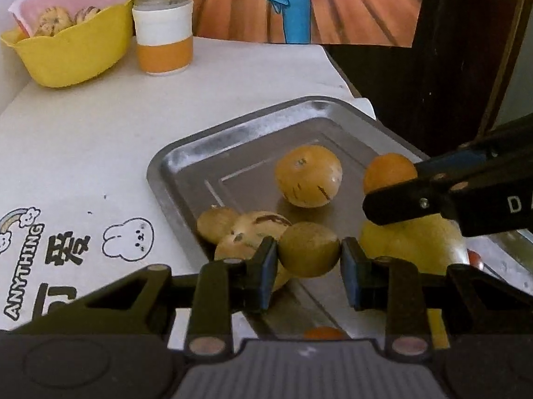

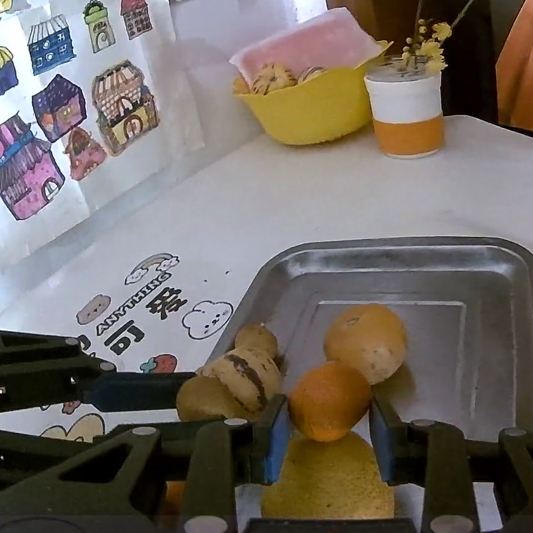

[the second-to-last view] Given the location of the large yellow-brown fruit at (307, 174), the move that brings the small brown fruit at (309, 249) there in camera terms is 0.001 meters left, 0.030 meters up and 0.084 meters forward.
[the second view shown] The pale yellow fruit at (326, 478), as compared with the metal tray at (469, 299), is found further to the left in the image.
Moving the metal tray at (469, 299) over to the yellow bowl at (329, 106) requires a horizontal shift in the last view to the left.
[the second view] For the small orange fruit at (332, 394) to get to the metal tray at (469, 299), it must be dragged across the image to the right.
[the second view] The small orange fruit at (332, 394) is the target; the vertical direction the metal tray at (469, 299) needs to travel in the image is down.
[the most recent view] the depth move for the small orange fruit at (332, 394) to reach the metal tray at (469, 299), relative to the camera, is farther
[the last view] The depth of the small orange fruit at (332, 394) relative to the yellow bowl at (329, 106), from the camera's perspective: closer.
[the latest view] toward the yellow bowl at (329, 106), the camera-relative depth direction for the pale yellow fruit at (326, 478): farther
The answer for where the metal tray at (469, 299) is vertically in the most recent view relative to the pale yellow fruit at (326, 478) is up.
